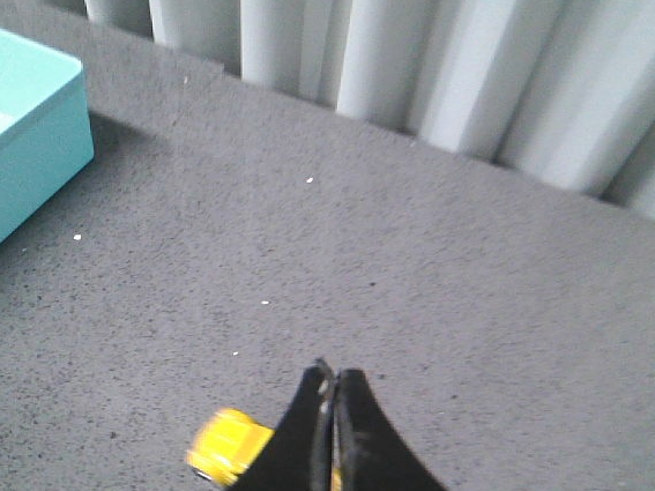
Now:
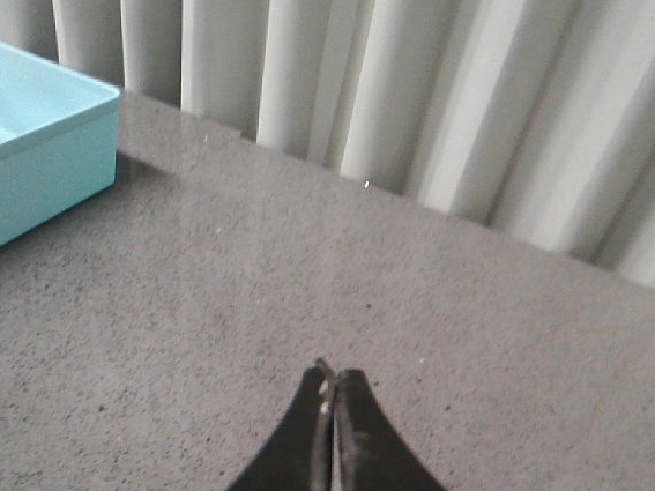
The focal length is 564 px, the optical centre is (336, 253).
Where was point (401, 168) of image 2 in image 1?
[403, 102]
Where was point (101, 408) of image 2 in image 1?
[112, 435]
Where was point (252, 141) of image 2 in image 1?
[237, 77]
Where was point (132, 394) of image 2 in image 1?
[141, 416]
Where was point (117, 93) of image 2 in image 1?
[80, 63]
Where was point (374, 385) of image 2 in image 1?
[380, 378]
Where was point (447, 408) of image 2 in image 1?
[454, 397]
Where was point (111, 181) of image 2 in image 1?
[89, 158]
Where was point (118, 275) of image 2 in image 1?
[111, 275]
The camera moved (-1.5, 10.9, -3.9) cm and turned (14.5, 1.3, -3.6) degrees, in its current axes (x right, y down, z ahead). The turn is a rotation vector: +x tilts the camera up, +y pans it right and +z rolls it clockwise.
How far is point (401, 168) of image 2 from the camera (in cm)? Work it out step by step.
Same point in image 1: (403, 102)
Lens distortion: small
Without the rotation = (403, 102) rotated by (-14.5, -1.3, 3.6) degrees = (393, 252)
Disparity in y = 252 - 168 = 84 px
Pixels from centre = 252 - 253 = -1 px
Depth = (focal length * move down - pixels from centre * move ahead) / disparity = (564 * 10.9 - (-1) * (-3.9)) / 84 = (6147.6 - 3.9) / 84 = 6143.7 / 84 = 73.1 cm
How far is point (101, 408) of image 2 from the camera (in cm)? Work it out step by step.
Same point in image 1: (112, 435)
Lens distortion: small
Without the rotation = (112, 435) rotated by (-14.5, -1.3, 3.6) degrees = (51, 596)
Disparity in y = 596 - 408 = 188 px
Pixels from centre = 596 - 253 = 343 px
Depth = (focal length * move down - pixels from centre * move ahead) / disparity = (564 * 10.9 - 343 * (-3.9)) / 188 = (6147.6 - (-1337.7)) / 188 = 7485.3 / 188 = 39.8 cm
